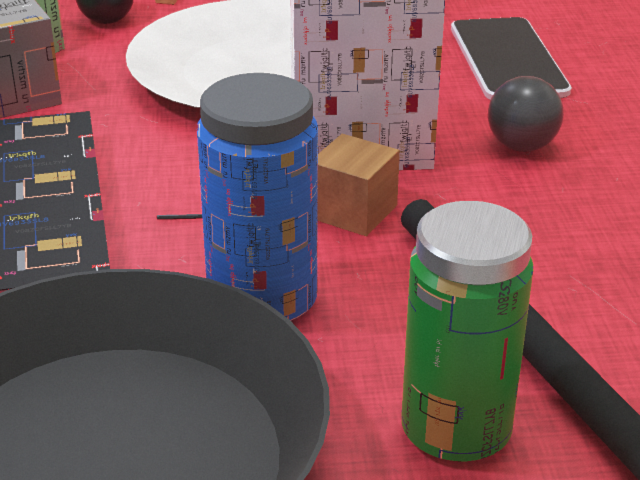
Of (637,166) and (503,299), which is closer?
(503,299)

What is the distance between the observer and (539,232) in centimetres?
82.8

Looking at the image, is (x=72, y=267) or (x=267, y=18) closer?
(x=72, y=267)

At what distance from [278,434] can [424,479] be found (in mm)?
84

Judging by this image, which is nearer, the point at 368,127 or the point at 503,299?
the point at 503,299

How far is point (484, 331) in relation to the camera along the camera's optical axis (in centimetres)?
58.5

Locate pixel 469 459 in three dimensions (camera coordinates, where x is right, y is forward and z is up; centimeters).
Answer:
(8.0, 63.5, -11.8)

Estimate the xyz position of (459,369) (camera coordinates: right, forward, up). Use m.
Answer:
(0.071, 0.599, -0.066)

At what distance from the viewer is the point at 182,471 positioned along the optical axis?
0.631 metres

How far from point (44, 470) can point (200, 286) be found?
14.2cm

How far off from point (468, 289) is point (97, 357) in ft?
0.820

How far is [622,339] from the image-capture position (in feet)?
2.397

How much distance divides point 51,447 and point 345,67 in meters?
0.351

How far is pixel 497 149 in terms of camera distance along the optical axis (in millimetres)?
924

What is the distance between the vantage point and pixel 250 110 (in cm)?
66.6

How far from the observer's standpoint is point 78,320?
0.709m

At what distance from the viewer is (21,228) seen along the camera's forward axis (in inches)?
30.92

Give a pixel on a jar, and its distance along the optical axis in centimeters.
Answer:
[260,188], 67.4 centimeters
